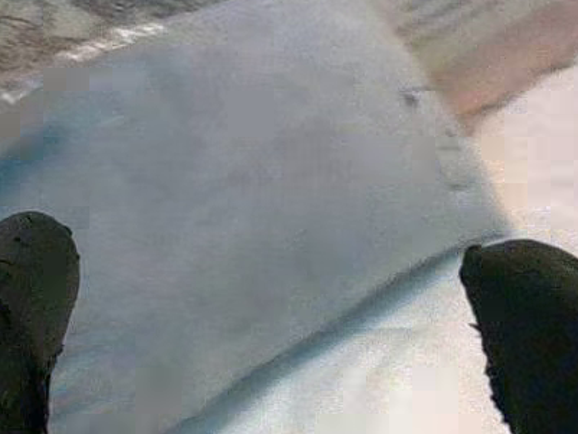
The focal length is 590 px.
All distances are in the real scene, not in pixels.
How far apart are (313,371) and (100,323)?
0.494 feet

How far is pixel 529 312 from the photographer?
8.8cm

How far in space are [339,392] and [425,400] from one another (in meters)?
0.049

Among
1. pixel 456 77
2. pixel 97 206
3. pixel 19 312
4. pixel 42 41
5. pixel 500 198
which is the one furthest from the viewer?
pixel 456 77

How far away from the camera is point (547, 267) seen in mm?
90

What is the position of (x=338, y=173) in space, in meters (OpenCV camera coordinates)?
(0.029, -0.026, 0.361)

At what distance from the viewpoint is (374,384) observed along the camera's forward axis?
0.359m

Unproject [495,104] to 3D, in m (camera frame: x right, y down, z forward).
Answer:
(0.236, -0.129, 0.697)

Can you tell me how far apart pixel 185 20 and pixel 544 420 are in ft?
0.986

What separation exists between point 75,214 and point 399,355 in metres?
0.218

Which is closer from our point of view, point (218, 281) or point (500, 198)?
point (218, 281)

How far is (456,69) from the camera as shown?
67.5 cm

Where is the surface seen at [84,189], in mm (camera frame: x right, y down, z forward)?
(-103, -14, 286)

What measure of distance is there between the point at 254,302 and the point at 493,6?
55.5 centimetres

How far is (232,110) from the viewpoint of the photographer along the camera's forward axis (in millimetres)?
328

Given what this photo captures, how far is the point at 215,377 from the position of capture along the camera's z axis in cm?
31.9

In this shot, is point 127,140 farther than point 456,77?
No

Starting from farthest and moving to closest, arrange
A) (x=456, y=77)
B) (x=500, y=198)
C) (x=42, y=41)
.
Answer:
(x=456, y=77) > (x=500, y=198) > (x=42, y=41)

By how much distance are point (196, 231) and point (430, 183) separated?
0.586 ft

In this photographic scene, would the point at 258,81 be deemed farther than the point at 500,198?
No

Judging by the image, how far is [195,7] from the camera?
1.455 ft

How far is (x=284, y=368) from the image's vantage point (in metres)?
0.381

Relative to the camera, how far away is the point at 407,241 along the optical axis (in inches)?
15.84
